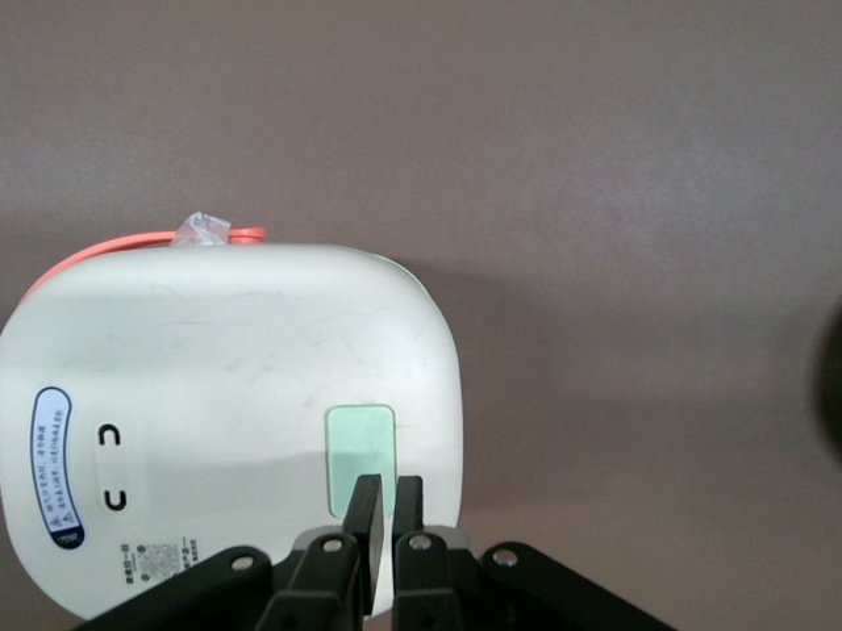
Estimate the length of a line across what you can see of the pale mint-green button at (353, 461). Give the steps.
Physical span ~ 2.7 cm
Endpoints: (325, 463), (396, 460)
Apparent span = sqrt((396 - 325)**2 + (463 - 460)**2) = 71 px
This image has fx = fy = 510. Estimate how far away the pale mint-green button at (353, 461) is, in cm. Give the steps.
Distance = focal length * physical span / apparent span = 510 * 2.7 / 71 = 19.4 cm
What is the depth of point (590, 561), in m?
0.393
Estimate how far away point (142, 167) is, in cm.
35.5
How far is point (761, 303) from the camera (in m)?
0.369
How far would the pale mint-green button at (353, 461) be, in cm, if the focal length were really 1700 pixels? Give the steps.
Distance = focal length * physical span / apparent span = 1700 * 2.7 / 71 = 64.6 cm
